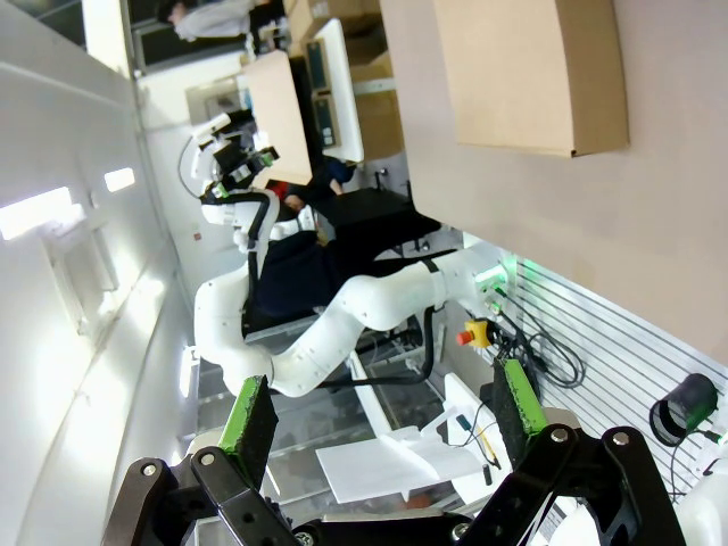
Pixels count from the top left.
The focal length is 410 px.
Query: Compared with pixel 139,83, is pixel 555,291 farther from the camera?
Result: nope
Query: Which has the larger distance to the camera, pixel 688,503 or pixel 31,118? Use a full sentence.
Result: In terms of distance to the camera, between pixel 688,503 and pixel 31,118 the larger belongs to pixel 31,118.
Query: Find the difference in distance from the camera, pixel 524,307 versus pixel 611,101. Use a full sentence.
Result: From the viewpoint, pixel 524,307 is farther than pixel 611,101 by approximately 56.3 cm.
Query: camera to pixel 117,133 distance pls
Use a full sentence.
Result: Pixel 117,133 is at a depth of 381.6 cm.
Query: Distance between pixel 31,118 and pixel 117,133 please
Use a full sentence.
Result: Pixel 31,118 and pixel 117,133 sit about 199.6 cm from each other.
